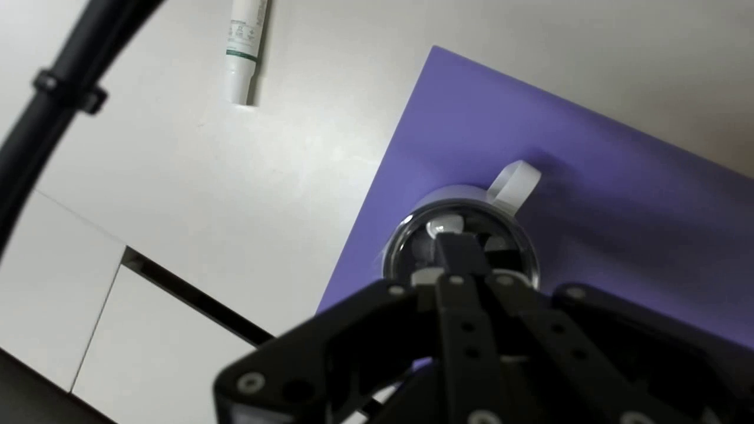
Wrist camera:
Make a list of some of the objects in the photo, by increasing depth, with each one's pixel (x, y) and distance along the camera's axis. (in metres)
- white mug: [516, 181], 0.245 m
- purple mat: [616, 208], 0.307 m
- white tube: [247, 16], 0.330 m

